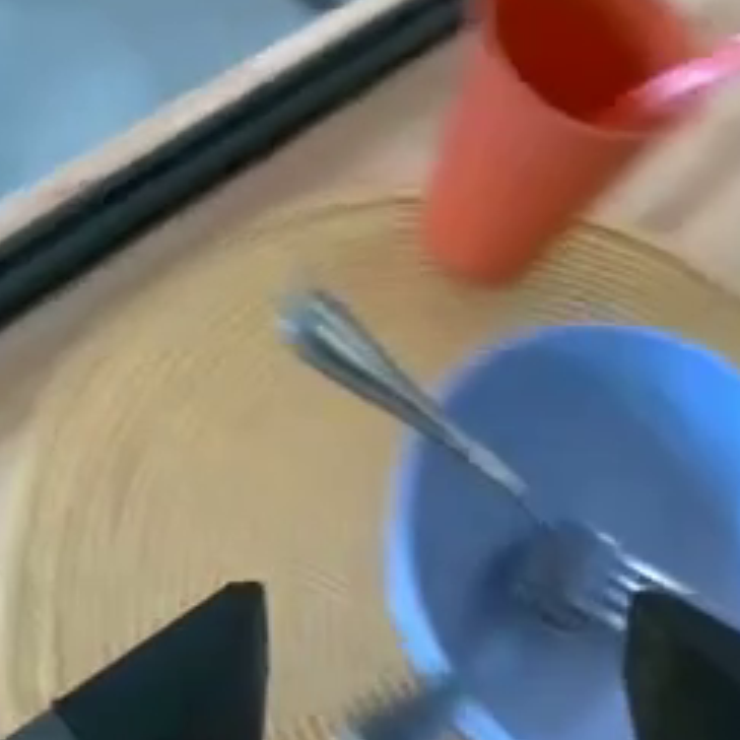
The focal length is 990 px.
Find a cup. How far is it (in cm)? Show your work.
Location: (586, 31)
Edges: (460, 83), (628, 161)
Size in pixels = sqrt((628 - 460)^2 + (161 - 83)^2) = 185 px
Actual size ≈ 6.2 cm
Depth = focal length * actual size / size in pixels = 990 * 6.2 / 185 = 33.2 cm
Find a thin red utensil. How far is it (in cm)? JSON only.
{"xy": [698, 74], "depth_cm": 31.9}
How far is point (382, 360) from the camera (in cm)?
26.2
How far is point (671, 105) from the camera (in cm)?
31.7
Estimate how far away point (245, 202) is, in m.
0.385
